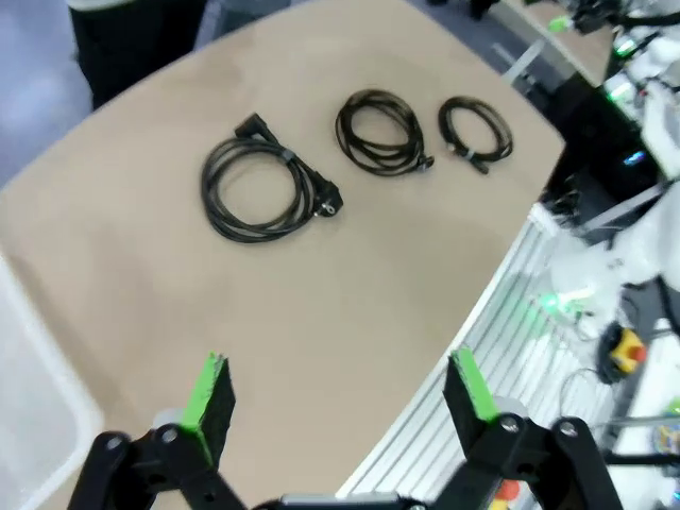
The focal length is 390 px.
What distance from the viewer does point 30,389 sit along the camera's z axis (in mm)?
322

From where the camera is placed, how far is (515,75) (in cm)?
144.7

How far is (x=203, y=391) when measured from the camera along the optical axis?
0.373 ft

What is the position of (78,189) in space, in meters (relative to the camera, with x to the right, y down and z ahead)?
(-0.341, -0.095, 0.419)

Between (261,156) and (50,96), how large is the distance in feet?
5.333

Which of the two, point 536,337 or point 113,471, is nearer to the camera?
point 113,471

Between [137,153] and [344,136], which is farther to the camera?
[344,136]

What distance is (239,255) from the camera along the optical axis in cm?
45.8

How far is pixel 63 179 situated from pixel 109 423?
32.0 cm

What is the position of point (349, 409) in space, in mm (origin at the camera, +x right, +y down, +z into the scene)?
(12, 175, 436)

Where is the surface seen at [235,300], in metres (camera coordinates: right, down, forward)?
(-0.121, 0.044, 0.439)

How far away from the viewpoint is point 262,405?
41.0cm

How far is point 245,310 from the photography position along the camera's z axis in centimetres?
43.9

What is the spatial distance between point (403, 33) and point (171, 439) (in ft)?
2.727

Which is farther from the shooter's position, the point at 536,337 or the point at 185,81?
the point at 536,337

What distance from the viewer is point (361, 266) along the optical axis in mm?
501

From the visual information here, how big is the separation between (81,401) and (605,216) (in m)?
2.179

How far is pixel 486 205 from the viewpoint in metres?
0.602

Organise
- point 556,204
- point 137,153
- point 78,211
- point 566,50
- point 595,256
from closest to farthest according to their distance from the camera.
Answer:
point 78,211, point 137,153, point 595,256, point 566,50, point 556,204

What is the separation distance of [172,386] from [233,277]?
0.479 ft

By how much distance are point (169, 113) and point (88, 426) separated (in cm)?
42.6

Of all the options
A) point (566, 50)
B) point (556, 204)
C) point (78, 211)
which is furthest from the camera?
point (556, 204)

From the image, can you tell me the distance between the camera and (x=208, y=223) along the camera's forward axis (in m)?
0.458
